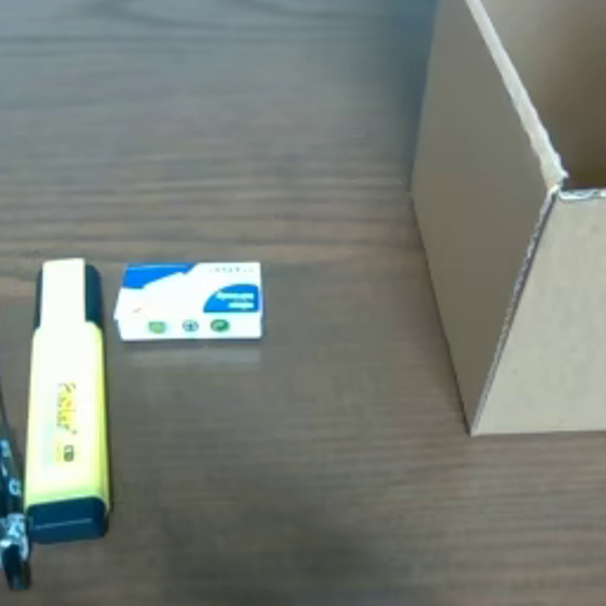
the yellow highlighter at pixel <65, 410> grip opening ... 2.5 cm
